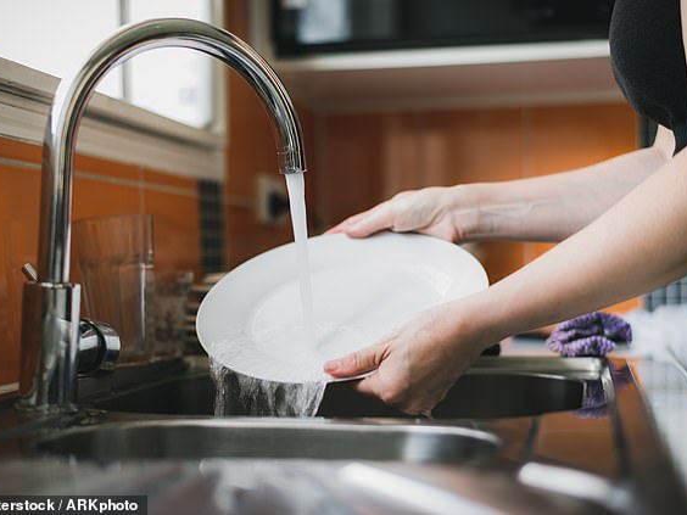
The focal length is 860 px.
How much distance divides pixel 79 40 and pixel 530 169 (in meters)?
1.23

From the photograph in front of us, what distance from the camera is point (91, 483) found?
0.52m

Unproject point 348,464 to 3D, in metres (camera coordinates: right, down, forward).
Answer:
(0.00, 0.13, 0.53)

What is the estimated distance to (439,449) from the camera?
0.61 m

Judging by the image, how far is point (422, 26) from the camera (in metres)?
1.67

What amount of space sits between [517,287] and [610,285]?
0.25 ft

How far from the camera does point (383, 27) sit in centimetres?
168

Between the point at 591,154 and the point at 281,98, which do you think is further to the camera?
the point at 591,154

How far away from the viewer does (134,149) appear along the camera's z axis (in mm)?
1167

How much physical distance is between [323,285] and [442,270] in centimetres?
14

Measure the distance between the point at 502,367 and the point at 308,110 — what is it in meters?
1.23

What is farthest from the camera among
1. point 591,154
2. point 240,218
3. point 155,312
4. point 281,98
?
point 591,154

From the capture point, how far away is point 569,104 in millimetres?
2105

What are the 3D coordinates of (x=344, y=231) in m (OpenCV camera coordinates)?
(0.00, -0.03, 1.09)

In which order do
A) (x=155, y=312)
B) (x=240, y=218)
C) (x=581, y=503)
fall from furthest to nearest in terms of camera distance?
(x=240, y=218) → (x=155, y=312) → (x=581, y=503)

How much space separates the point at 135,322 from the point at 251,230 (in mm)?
726

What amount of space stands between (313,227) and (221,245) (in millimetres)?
608

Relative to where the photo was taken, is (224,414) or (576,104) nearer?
(224,414)

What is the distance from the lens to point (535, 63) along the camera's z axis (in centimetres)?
172

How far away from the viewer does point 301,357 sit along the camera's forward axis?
34.2 inches

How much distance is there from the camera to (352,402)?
101cm

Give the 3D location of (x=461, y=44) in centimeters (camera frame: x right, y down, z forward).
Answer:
(23, -41, 168)

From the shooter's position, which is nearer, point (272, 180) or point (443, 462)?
point (443, 462)
